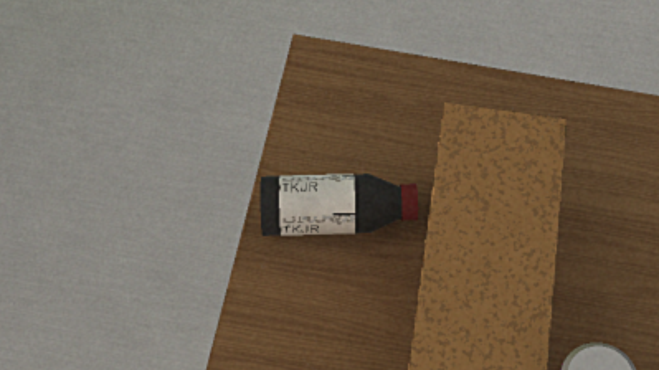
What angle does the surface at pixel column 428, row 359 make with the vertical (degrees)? 90
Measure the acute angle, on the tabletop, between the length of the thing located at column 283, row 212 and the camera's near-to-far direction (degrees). 90
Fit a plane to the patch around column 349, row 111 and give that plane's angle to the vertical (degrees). 90
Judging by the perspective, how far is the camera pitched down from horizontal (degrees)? 63
